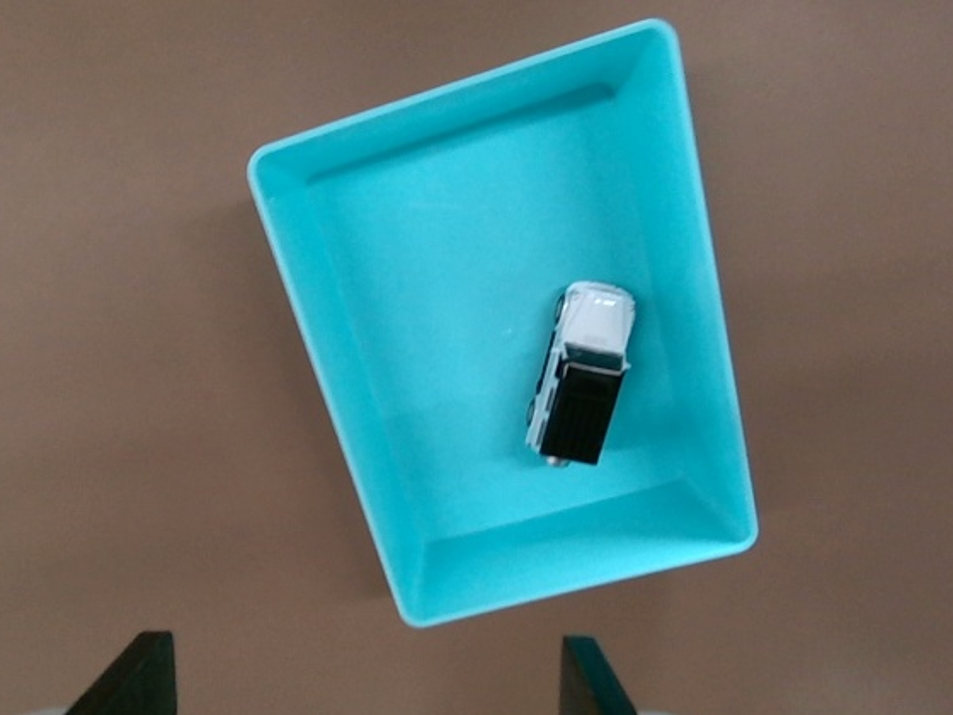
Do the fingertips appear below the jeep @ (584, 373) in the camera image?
yes

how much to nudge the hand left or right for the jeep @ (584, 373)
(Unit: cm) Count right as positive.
12.7

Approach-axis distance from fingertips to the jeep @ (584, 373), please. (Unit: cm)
29.1

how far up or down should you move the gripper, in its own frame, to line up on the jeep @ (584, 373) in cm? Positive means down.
-5.2

